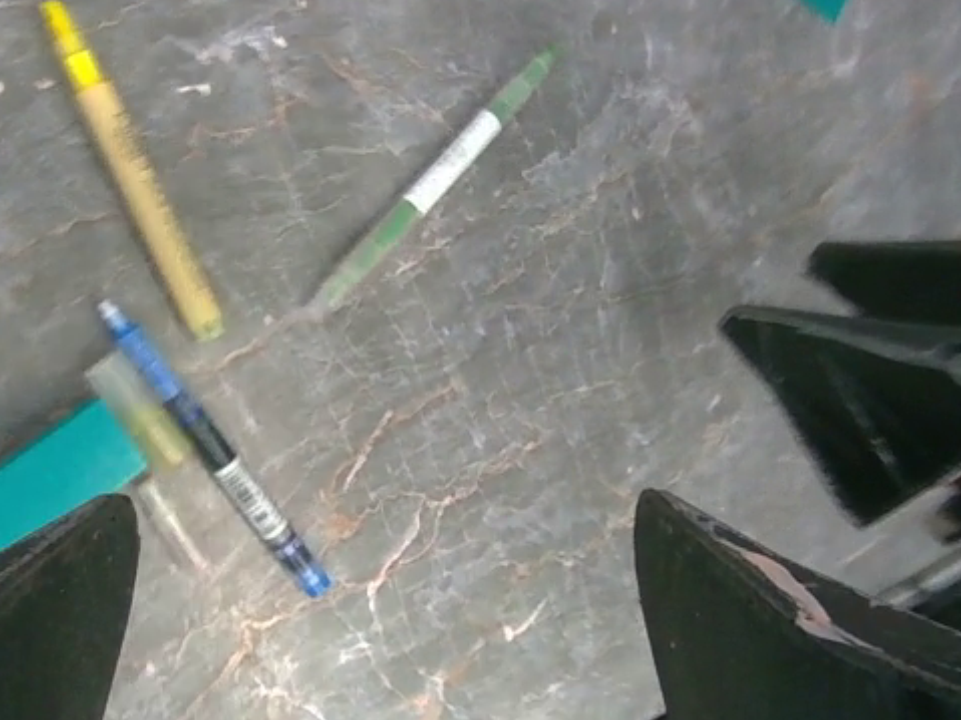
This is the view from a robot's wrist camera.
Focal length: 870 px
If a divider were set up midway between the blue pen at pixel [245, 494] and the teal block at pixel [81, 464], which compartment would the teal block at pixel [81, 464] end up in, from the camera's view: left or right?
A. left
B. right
A.
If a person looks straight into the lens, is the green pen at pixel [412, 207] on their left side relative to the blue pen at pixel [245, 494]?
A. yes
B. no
A.
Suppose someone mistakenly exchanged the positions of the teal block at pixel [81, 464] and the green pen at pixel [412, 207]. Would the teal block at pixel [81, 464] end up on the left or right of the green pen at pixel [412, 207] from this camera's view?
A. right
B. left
A.
